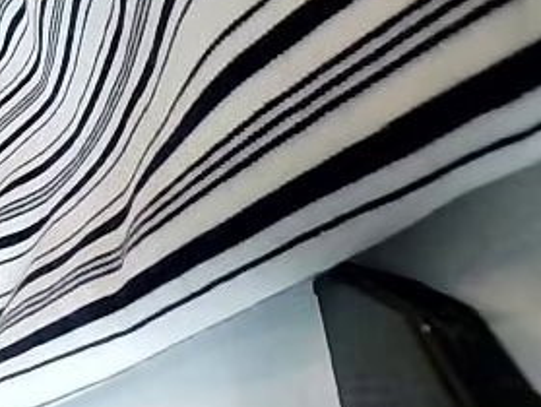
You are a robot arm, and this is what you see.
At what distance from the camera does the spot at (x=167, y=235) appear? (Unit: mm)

Approximately 96 mm.

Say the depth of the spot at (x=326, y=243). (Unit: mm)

Approximately 86 mm.

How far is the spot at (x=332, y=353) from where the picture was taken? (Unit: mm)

The camera is 82 mm from the spot at (x=332, y=353).

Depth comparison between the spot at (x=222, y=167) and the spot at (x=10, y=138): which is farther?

the spot at (x=10, y=138)

